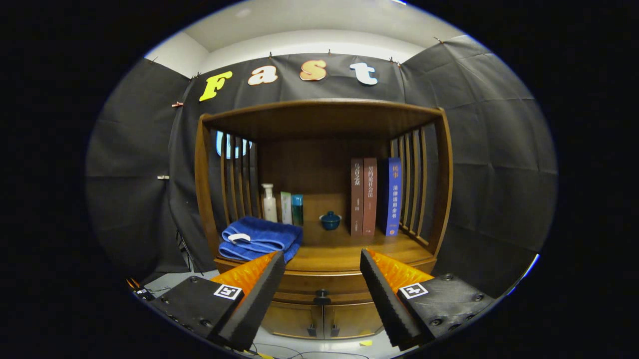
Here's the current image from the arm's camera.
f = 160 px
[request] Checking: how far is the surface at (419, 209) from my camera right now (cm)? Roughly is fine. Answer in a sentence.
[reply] From the lens, the surface at (419, 209) is about 37 cm away.
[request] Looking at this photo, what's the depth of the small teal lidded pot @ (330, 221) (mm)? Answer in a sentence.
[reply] The small teal lidded pot @ (330, 221) sits 517 mm from the camera.
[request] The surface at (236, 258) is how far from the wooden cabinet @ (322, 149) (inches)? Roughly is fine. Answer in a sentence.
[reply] As the crow flies, the wooden cabinet @ (322, 149) to the surface at (236, 258) is 20 in.
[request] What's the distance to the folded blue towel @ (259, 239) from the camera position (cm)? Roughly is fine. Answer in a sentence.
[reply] The folded blue towel @ (259, 239) sits 34 cm from the camera.
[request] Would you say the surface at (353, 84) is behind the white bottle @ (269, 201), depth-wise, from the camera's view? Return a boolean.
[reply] True
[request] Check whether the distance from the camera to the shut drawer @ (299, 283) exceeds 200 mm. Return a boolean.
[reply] True
